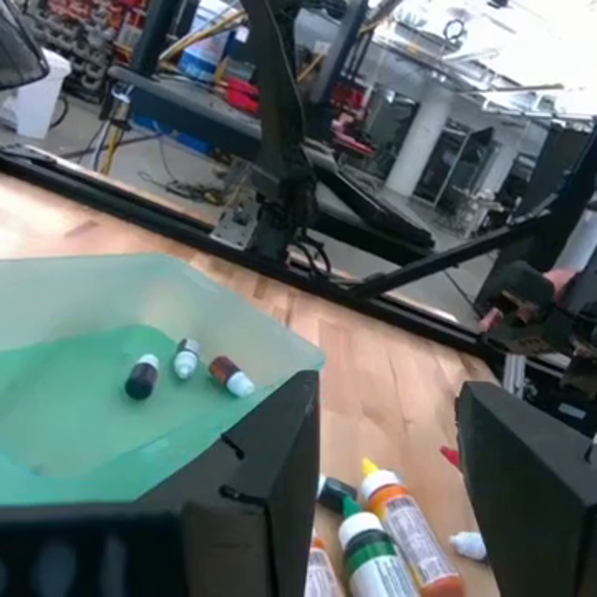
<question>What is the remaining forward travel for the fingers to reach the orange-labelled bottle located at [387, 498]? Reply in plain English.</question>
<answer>Close to 18.0 cm.</answer>
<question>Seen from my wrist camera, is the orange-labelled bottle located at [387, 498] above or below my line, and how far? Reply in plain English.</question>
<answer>17.5 cm down in the tool frame.</answer>
